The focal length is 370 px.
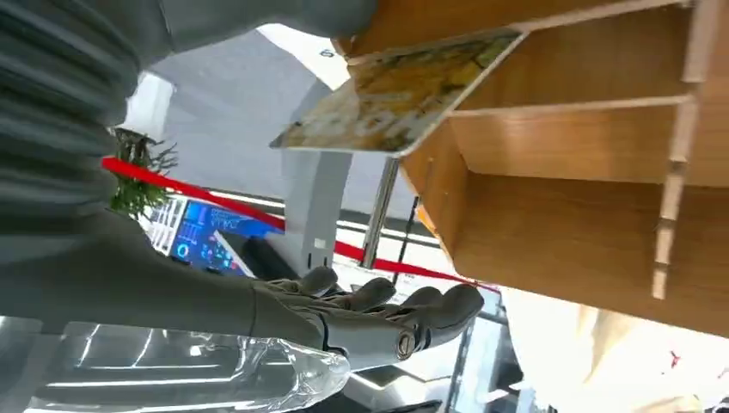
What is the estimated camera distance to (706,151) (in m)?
0.150

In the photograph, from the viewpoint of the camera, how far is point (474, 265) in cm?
21.0

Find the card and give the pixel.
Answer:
[398, 95]

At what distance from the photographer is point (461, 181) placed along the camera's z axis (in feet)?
0.730

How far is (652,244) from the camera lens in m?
0.170
